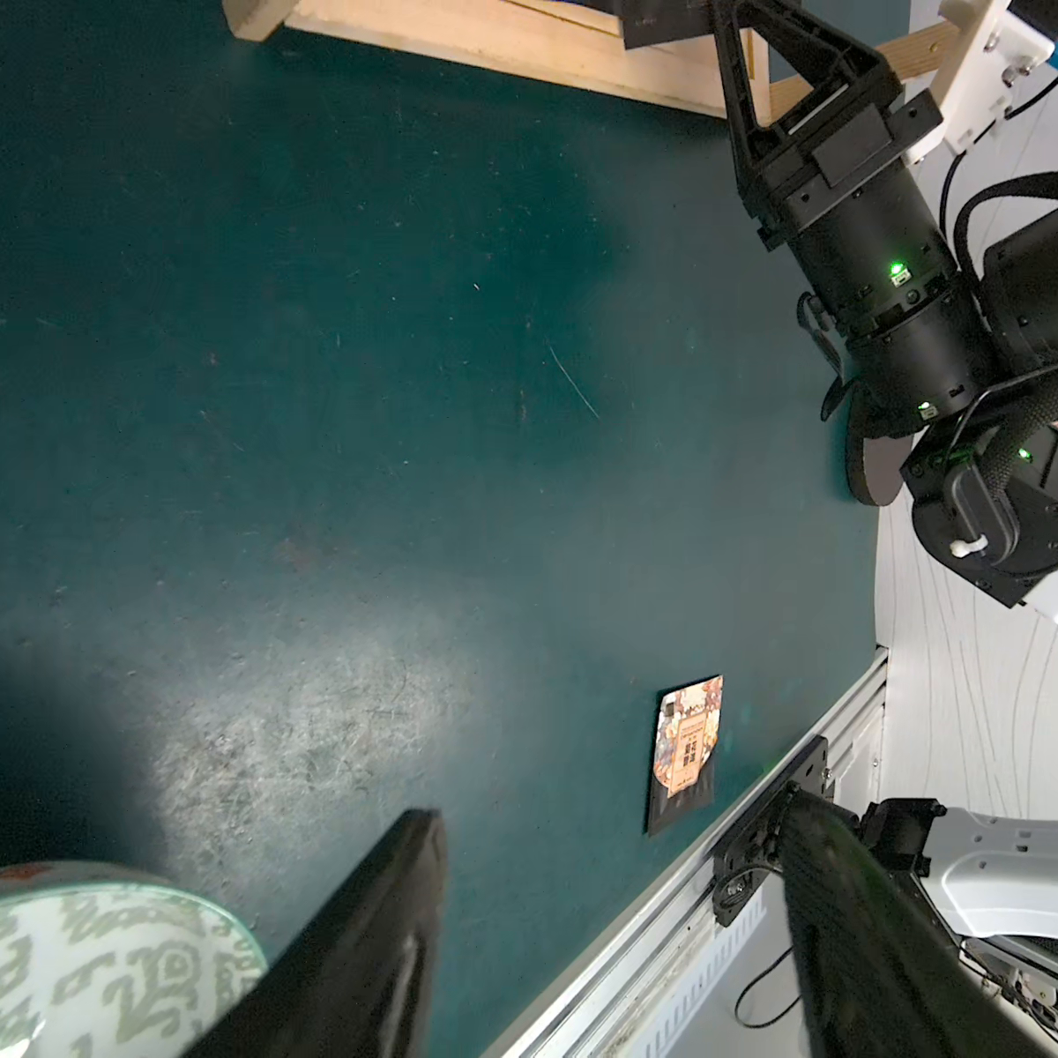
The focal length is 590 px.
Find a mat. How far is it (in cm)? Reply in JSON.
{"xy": [683, 750], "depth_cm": 40.5}
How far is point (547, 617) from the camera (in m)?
0.300
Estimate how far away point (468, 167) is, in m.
0.240
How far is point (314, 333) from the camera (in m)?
0.203
